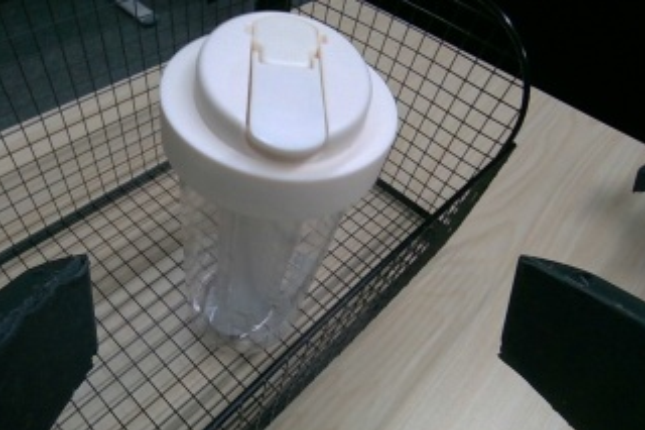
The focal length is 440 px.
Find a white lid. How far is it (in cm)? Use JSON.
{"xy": [279, 105], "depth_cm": 13.0}
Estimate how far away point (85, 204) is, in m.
0.35
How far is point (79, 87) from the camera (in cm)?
139.1
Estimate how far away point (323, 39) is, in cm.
15.5
